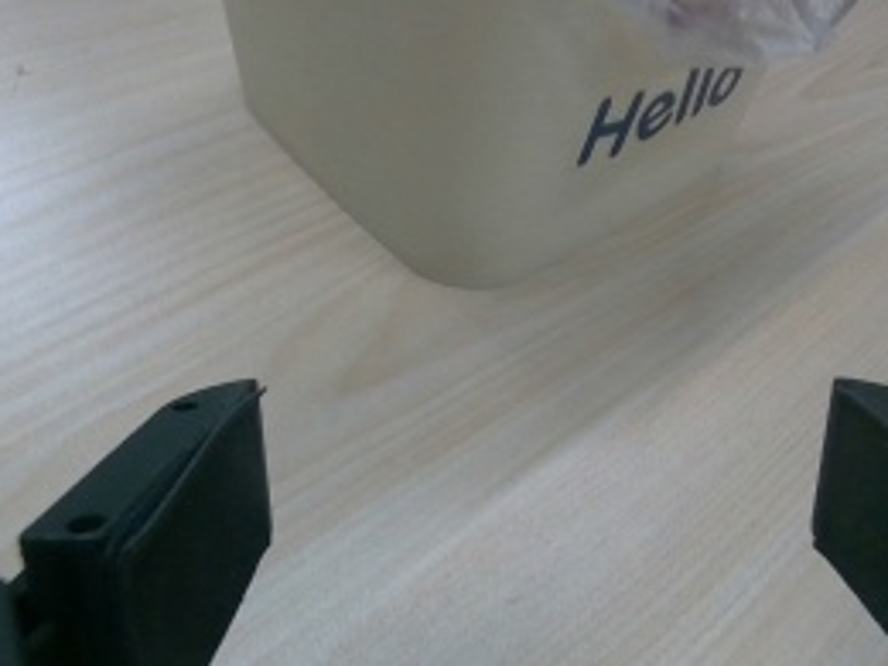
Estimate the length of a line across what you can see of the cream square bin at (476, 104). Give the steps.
True size ≈ 15.6 cm
Edges: (264, 124), (732, 124)
Apparent size = 732 − 264 = 468 px
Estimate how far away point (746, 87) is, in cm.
23.8
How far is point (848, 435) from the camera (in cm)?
8.9
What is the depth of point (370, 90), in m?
0.191
